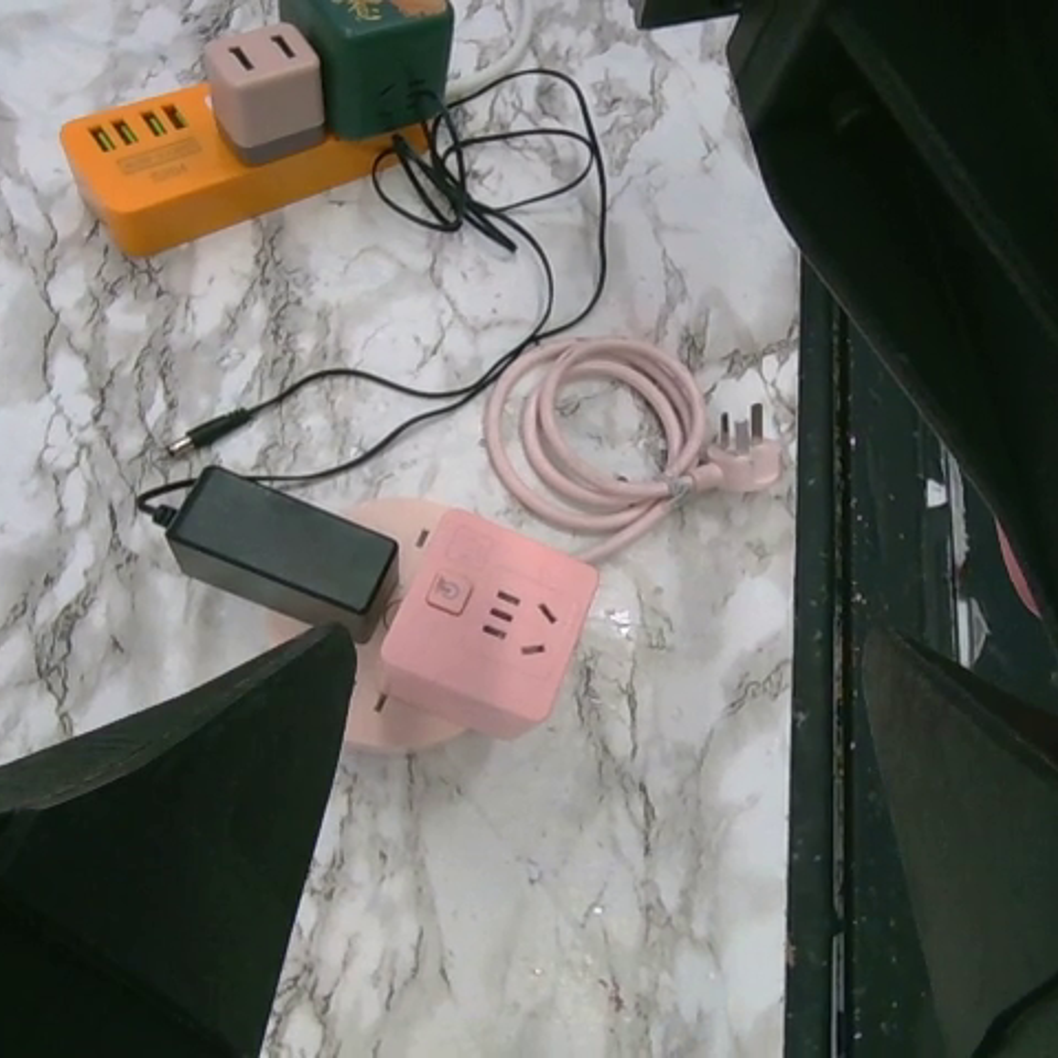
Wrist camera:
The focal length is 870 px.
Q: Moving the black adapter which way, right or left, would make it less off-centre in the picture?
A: right
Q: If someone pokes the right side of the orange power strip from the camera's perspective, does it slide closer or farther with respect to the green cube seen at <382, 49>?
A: farther
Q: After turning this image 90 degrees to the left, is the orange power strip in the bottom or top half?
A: bottom
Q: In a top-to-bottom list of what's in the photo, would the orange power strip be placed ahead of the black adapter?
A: yes
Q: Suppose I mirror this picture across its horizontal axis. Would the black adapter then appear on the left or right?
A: left
